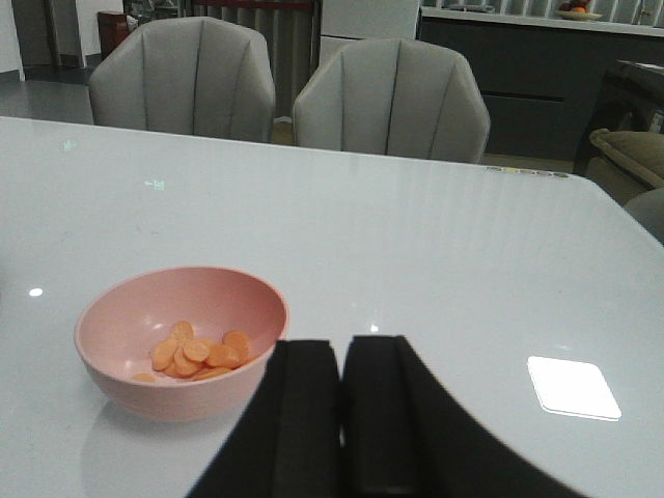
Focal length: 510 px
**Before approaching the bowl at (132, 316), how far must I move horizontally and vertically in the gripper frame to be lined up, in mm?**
Move the gripper 144 mm left and 110 mm down.

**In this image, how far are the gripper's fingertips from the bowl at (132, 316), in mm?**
287 mm from the fingertips.

